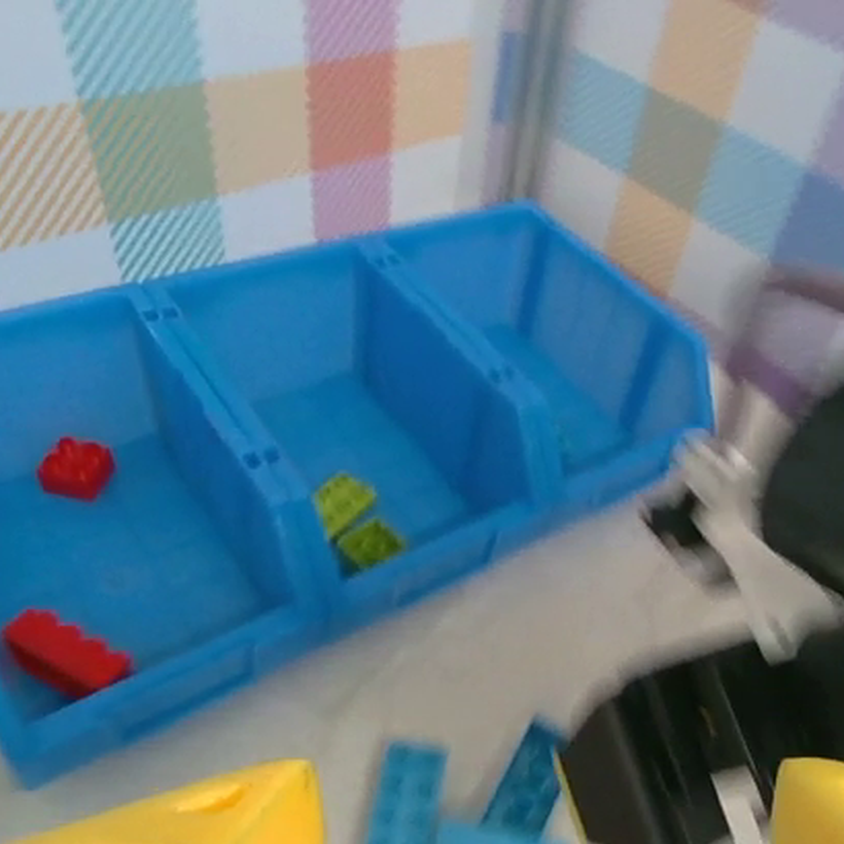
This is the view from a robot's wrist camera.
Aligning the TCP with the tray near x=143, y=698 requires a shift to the left.
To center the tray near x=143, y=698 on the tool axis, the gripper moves 7.3 inches left and 6.9 inches down.
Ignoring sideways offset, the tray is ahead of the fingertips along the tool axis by 8.9 inches.
